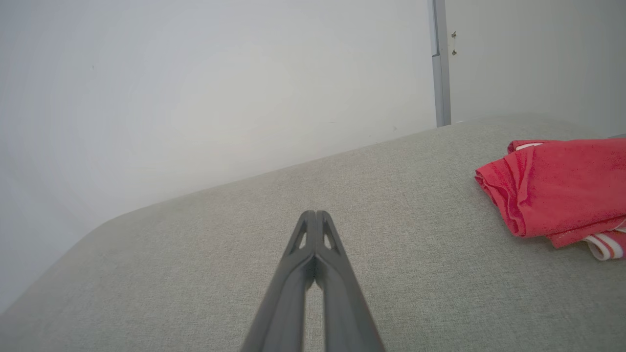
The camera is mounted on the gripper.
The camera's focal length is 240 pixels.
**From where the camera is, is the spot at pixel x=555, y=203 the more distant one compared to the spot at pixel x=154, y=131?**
no

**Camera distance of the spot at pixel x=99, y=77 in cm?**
roughly 57.0 cm

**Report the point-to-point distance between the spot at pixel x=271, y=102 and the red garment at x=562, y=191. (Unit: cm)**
roughly 54.7 cm

